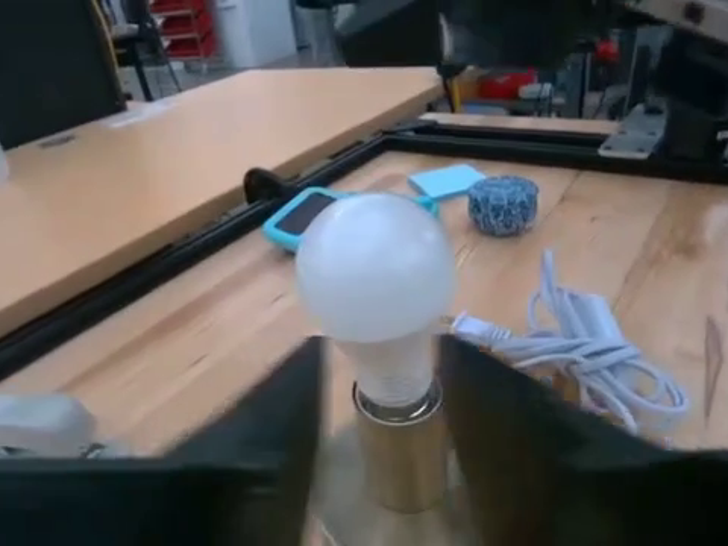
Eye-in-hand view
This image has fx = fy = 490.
Straight-line distance, the spot at pixel (598, 384) to the spot at pixel (193, 364)?
[A] 26.8 centimetres [B] 14.2 centimetres
Answer: A
Need depth of the spot at pixel (106, 85) from the camera.
[A] 174.8 centimetres [B] 116.5 centimetres [C] 77.6 centimetres
Answer: B
Camera-to-spot at pixel (511, 164) range?
[A] 7.5 centimetres [B] 30.7 centimetres [C] 15.2 centimetres [D] 62.0 centimetres
Answer: D
